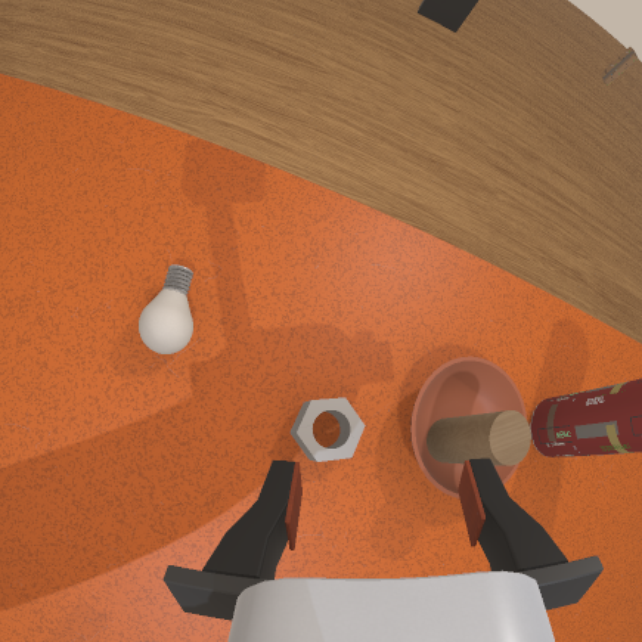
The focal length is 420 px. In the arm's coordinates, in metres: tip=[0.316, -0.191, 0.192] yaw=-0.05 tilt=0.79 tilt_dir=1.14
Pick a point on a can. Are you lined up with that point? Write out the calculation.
Can: at (616, 418)
Where the gripper would land, going straight down: (299, 458)
Gap right in the image ≈ 0.194 m
Gap up in the image ≈ 0.015 m
Image right, in the arm's axes = (cos(yaw), sin(yaw)) = (cos(-0.05), sin(-0.05)) = (0.999, -0.050)
Image up, in the arm's axes = (-sin(yaw), cos(yaw)) = (0.050, 0.999)
Move = gap right × image right + gap up × image up = 0.194 × (0.999, -0.050) + 0.015 × (0.050, 0.999) = (0.195, 0.005) m
Goal = tip + move = (0.316, -0.191) + (0.195, 0.005) = (0.511, -0.186) m
Distance to move = √(0.195² + 0.005²) = 0.195 m
Lined up (within 0.02 m)? 0.195 ≥ 0.02, so no
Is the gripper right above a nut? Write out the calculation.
Nut: at (346, 430)
Where the gripper would land, going straight down: (299, 458)
Gap right in the image ≈ 0.027 m
Gap up in the image ≈ 0.019 m
Image right, in the arm's axes = (cos(yaw), sin(yaw)) = (cos(-0.05), sin(-0.05)) = (0.999, -0.050)
Image up, in the arm's axes = (-sin(yaw), cos(yaw)) = (0.050, 0.999)
Move = gap right × image right + gap up × image up = 0.027 × (0.999, -0.050) + 0.019 × (0.050, 0.999) = (0.028, 0.018) m
Goal = tip + move = (0.316, -0.191) + (0.028, 0.018) = (0.344, -0.173) m
Distance to move = √(0.028² + 0.018²) = 0.033 m
Lined up (within 0.02 m)? 0.033 ≥ 0.02, so no
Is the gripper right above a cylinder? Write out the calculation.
Cylinder: at (480, 439)
Where the gripper would land, going straight down: (299, 458)
Gap right in the image ≈ 0.090 m
Gap up in the image ≈ 0.011 m
Image right, in the arm's axes = (cos(yaw), sin(yaw)) = (cos(-0.05), sin(-0.05)) = (0.999, -0.050)
Image up, in the arm's axes = (-sin(yaw), cos(yaw)) = (0.050, 0.999)
Move = gap right × image right + gap up × image up = 0.090 × (0.999, -0.050) + 0.011 × (0.050, 0.999) = (0.090, 0.006) m
Goal = tip + move = (0.316, -0.191) + (0.090, 0.006) = (0.406, -0.185) m
Distance to move = √(0.090² + 0.006²) = 0.090 m
Lined up (within 0.02 m)? 0.090 ≥ 0.02, so no
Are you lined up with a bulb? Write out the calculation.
Bulb: at (168, 315)
Where the gripper would land, going straight down: (299, 458)
Gap right in the image ≈ -0.088 m
Gap up in the image ≈ 0.078 m
Image right, in the arm's axes = (cos(yaw), sin(yaw)) = (cos(-0.05), sin(-0.05)) = (0.999, -0.050)
Image up, in the arm's axes = (-sin(yaw), cos(yaw)) = (0.050, 0.999)
Move = gap right × image right + gap up × image up = -0.088 × (0.999, -0.050) + 0.078 × (0.050, 0.999) = (-0.084, 0.082) m
Goal = tip + move = (0.316, -0.191) + (-0.084, 0.082) = (0.232, -0.109) m
Distance to move = √((-0.084)² + 0.082²) = 0.117 m
Lined up (within 0.02 m)? 0.117 ≥ 0.02, so no
